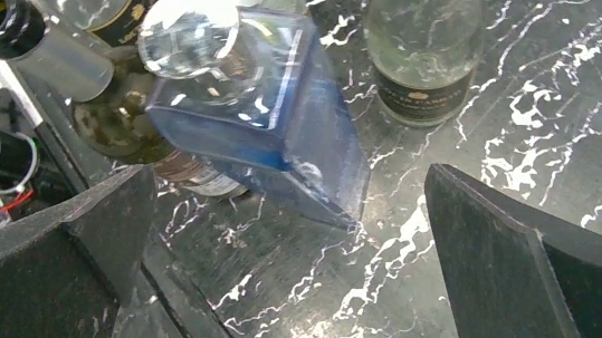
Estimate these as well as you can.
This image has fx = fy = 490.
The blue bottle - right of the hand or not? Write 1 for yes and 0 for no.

0

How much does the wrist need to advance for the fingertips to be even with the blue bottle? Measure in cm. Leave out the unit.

3.4

